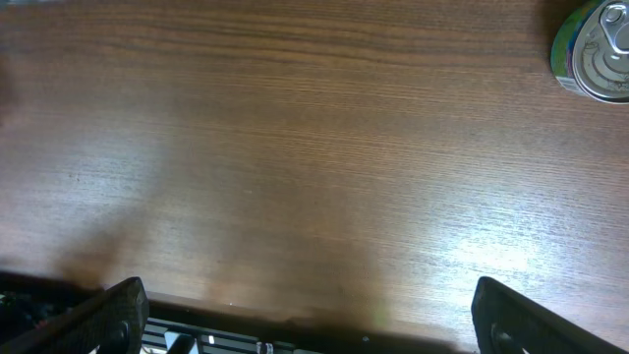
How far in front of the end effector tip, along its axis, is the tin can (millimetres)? 159
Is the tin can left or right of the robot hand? right
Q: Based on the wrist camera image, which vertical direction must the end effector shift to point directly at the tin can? up
